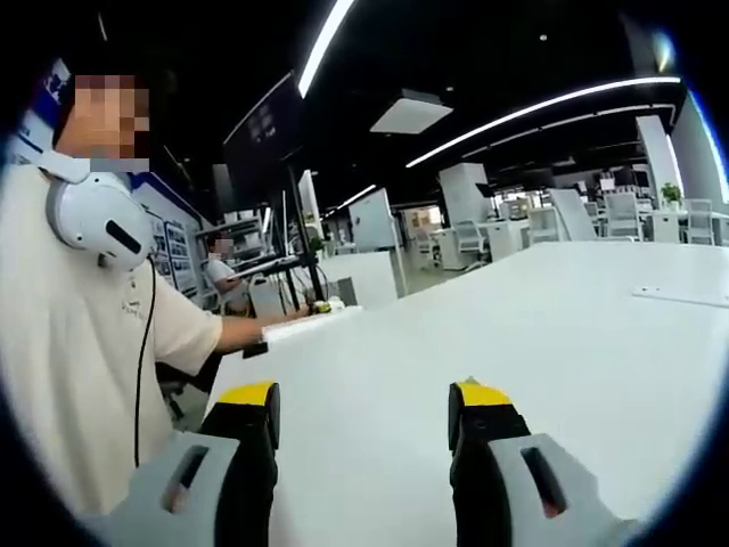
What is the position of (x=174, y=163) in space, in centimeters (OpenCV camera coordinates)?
(-292.3, -175.4, 254.0)

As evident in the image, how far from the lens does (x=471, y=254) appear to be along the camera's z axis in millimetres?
3834

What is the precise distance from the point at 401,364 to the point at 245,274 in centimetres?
70.9

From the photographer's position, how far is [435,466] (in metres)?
0.116

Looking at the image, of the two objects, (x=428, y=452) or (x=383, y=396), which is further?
(x=383, y=396)

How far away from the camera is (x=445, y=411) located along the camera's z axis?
168 mm

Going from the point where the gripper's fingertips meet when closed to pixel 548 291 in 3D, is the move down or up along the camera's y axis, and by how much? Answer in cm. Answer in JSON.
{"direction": "up", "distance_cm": 2.9}

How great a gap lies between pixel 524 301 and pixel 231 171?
1.273 m

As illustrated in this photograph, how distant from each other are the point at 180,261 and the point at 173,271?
0.449 meters

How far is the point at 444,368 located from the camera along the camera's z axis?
232 millimetres

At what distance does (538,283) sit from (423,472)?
1.449ft

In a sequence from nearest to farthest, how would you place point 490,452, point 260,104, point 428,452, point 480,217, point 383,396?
point 490,452 → point 428,452 → point 383,396 → point 260,104 → point 480,217

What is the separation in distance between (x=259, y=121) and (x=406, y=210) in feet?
15.915

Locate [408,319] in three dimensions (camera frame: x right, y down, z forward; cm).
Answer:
(7.6, 7.3, 40.0)

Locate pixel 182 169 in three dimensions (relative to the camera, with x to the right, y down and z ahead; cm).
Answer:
(-300.2, -178.6, 284.4)

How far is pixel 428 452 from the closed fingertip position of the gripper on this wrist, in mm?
76

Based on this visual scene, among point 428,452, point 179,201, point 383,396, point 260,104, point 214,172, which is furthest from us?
point 179,201

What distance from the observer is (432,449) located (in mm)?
132

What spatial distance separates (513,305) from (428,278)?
389.1 centimetres

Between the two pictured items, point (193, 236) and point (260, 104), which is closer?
point (260, 104)

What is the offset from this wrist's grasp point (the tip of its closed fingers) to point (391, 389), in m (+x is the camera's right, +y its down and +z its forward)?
(0.016, 0.057, 0.092)

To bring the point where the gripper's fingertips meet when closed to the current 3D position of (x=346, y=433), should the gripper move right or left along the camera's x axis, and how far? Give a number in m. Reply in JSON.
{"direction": "left", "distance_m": 0.025}

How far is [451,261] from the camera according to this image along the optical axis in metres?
4.118

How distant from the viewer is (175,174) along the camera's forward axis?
286.9 centimetres

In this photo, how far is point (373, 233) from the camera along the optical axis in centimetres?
261.0

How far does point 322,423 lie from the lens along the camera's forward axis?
185mm

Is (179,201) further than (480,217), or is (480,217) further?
(480,217)
